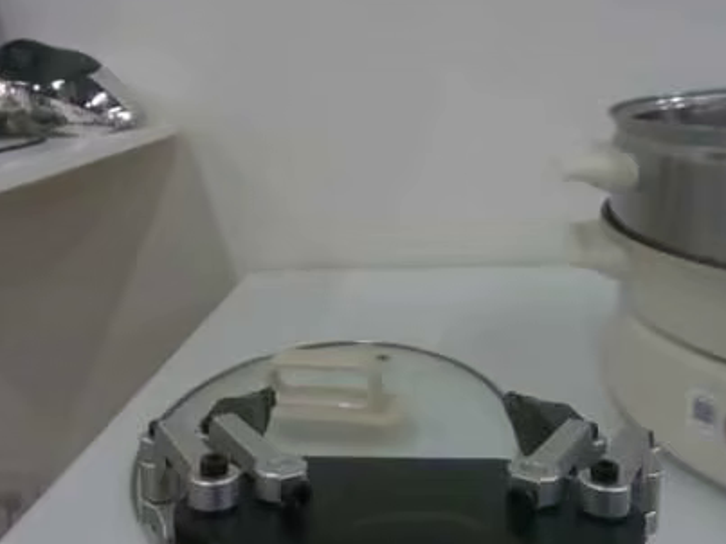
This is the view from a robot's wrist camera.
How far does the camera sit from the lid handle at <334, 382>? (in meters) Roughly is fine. 0.44 m.
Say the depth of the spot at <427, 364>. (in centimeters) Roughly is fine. Approximately 55 cm.
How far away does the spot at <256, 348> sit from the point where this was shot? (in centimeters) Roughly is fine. The depth is 61 cm.
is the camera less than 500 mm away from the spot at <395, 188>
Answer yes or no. no
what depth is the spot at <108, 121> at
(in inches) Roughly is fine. 28 in or so.
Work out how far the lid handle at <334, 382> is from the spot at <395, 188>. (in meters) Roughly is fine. 0.38 m
